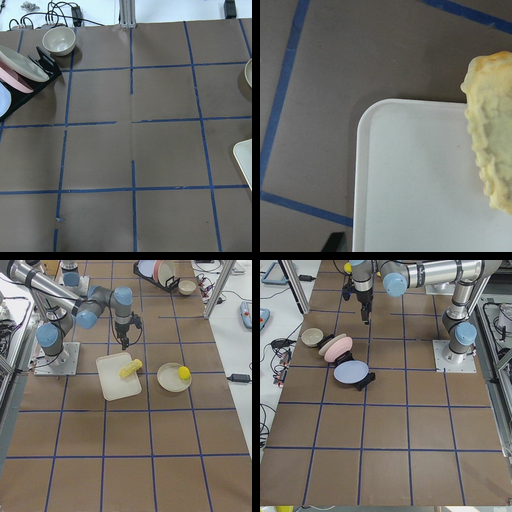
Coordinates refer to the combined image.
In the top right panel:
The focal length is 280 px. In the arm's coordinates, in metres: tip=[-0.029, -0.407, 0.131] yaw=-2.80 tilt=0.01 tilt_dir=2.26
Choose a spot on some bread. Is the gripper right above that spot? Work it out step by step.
Bread: at (511, 135)
Spot straight below the gripper: (421, 176)
Gap right in the image ~ 0.074 m
Gap up in the image ~ 0.046 m
Image right, in the arm's axes = (cos(yaw), sin(yaw)) = (cos(-2.80), sin(-2.80)) = (-0.942, -0.335)
Image up, in the arm's axes = (-sin(yaw), cos(yaw)) = (0.335, -0.942)
Move = gap right * image right + gap up * image up = 0.074 * (-0.942, -0.335) + 0.046 * (0.335, -0.942) = (-0.054, -0.068) m
New position = tip + move = (-0.029, -0.407) + (-0.054, -0.068) = (-0.083, -0.475) m
Length of the move = sqrt((-0.054)**2 + (-0.068)**2) = 0.087 m
Lined up (within 0.02 m)? 0.087 >= 0.02, so no
